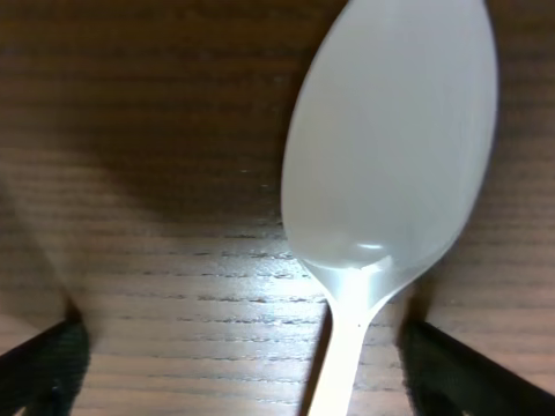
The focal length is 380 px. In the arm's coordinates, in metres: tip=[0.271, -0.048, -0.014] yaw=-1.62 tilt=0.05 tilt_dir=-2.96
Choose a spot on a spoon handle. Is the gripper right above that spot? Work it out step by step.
Spoon handle: pixel (333, 392)
Going straight down, the gripper lands at: (236, 341)
Gap right in the image: about 0.027 m
Gap up in the image: about -0.021 m
Image right, in the arm's axes = (cos(yaw), sin(yaw)) = (cos(-1.62), sin(-1.62)) = (-0.049, -0.999)
Image up, in the arm's axes = (-sin(yaw), cos(yaw)) = (0.999, -0.049)
Move = gap right * image right + gap up * image up = 0.027 * (-0.049, -0.999) + (-0.021) * (0.999, -0.049) = (-0.022, -0.026) m
Goal = tip + move = (0.271, -0.048) + (-0.022, -0.026) = (0.249, -0.074) m
Length of the move = sqrt((-0.022)^2 + (-0.026)^2) = 0.034 m
Lined up (within 0.02 m)? 0.034 >= 0.02, so no
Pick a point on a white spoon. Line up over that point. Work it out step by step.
White spoon: pixel (394, 113)
Going straight down, the gripper lands at: (236, 341)
Gap right in the image: about 0.028 m
Gap up in the image: about 0.058 m
Image right, in the arm's axes = (cos(yaw), sin(yaw)) = (cos(-1.62), sin(-1.62)) = (-0.049, -0.999)
Image up, in the arm's axes = (-sin(yaw), cos(yaw)) = (0.999, -0.049)
Move = gap right * image right + gap up * image up = 0.028 * (-0.049, -0.999) + 0.058 * (0.999, -0.049) = (0.057, -0.031) m
Goal = tip + move = (0.271, -0.048) + (0.057, -0.031) = (0.328, -0.079) m
Length of the move = sqrt(0.057^2 + (-0.031)^2) = 0.065 m
Lined up to begin with (within 0.02 m)? 0.065 >= 0.02, so no
